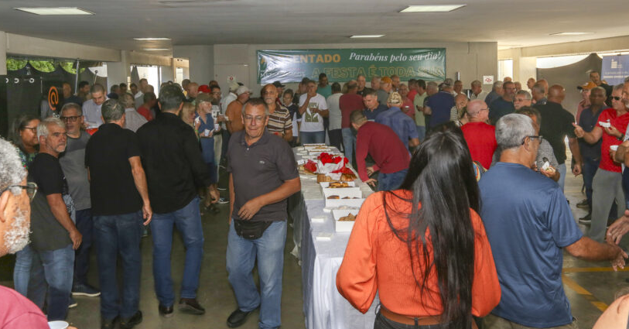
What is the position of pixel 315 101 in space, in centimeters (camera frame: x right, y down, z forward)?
(1, -113, 1010)

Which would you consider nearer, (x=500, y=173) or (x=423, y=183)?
(x=423, y=183)

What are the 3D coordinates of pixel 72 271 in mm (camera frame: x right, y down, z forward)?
(-1613, 711, 3800)

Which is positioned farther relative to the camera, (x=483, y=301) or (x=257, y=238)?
(x=257, y=238)

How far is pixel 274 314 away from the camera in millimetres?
4053

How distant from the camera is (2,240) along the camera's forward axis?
150 centimetres

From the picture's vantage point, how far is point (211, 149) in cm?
828

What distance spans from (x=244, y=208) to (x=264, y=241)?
0.31m

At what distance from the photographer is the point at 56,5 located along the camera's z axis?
6998 millimetres

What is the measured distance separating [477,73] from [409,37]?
3518 mm

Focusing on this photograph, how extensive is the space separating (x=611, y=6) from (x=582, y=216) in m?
3.18

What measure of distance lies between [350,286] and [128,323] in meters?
2.83

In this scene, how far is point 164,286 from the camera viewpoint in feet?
14.9

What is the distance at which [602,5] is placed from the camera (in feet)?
26.9

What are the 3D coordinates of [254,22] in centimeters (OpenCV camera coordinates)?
(-101, -240, 966)

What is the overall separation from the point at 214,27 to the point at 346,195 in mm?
6908

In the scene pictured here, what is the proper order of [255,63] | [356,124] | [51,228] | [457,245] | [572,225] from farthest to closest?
1. [255,63]
2. [356,124]
3. [51,228]
4. [572,225]
5. [457,245]

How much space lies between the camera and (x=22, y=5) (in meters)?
6.96

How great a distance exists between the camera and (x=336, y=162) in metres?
5.71

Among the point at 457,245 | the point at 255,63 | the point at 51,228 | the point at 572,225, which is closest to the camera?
the point at 457,245

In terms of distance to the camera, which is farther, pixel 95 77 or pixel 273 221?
pixel 95 77

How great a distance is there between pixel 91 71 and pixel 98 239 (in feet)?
46.0

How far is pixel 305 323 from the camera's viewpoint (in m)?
4.38
